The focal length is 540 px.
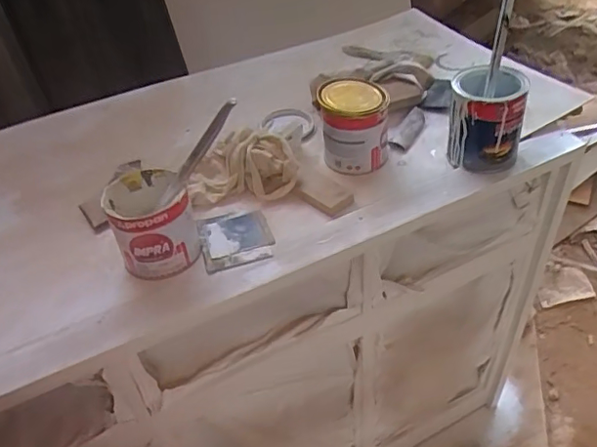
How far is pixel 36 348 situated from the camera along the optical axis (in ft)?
2.144

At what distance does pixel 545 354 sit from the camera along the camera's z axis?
156.3cm

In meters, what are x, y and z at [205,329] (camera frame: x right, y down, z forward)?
(-0.119, 0.136, 0.698)

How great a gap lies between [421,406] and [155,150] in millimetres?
781

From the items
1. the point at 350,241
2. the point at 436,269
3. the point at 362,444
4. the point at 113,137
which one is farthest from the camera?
the point at 362,444

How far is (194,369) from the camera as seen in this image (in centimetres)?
78.7

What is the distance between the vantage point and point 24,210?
921mm

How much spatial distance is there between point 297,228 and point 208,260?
135 mm

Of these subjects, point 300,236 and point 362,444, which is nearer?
point 300,236

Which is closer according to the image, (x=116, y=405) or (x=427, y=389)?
(x=116, y=405)

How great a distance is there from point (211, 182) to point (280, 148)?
0.126 meters

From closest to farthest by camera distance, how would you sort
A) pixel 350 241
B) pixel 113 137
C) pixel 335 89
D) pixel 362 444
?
pixel 350 241 → pixel 335 89 → pixel 113 137 → pixel 362 444

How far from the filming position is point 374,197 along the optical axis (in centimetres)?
79.5

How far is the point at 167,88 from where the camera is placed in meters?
1.172

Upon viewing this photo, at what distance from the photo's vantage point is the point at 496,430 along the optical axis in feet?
4.522

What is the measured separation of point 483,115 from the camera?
758 mm

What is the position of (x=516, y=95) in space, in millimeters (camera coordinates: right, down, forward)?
(303, -179, 746)

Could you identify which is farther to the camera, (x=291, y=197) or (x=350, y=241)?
(x=291, y=197)

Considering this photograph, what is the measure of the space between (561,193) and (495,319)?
30.5 centimetres

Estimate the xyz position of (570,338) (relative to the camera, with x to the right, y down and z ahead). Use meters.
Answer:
(0.813, 0.344, 1.601)

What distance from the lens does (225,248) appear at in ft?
2.531

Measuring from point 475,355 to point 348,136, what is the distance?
2.072 ft

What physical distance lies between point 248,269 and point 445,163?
356mm
